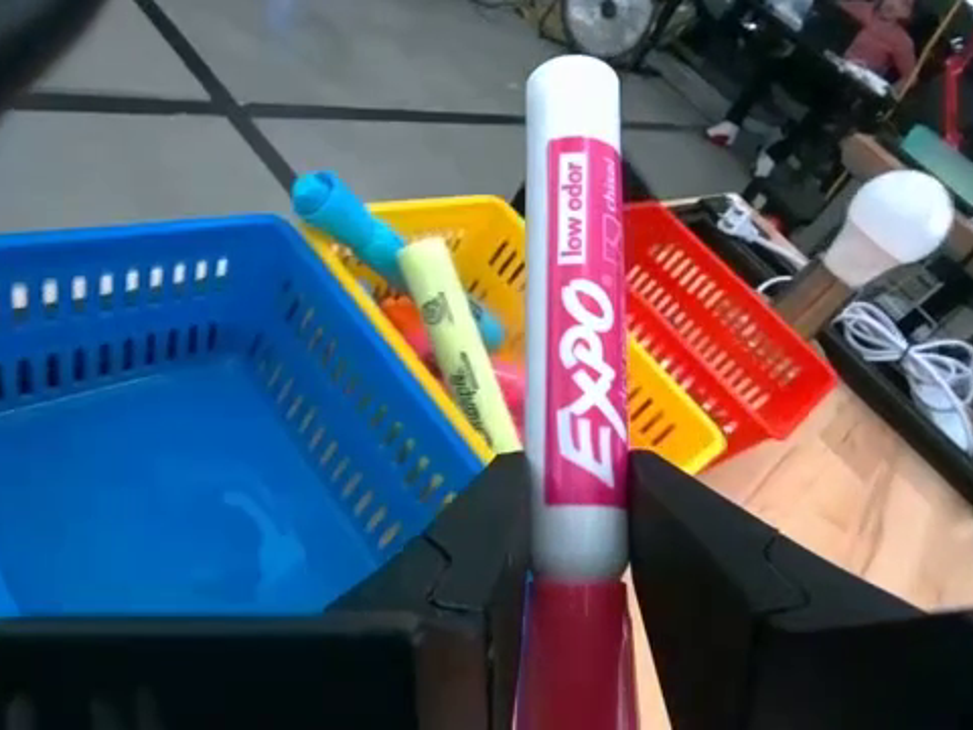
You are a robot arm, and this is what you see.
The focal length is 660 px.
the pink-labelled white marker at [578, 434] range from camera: 99 mm
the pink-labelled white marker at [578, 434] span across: 15 mm
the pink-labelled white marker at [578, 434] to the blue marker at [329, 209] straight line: 151 mm
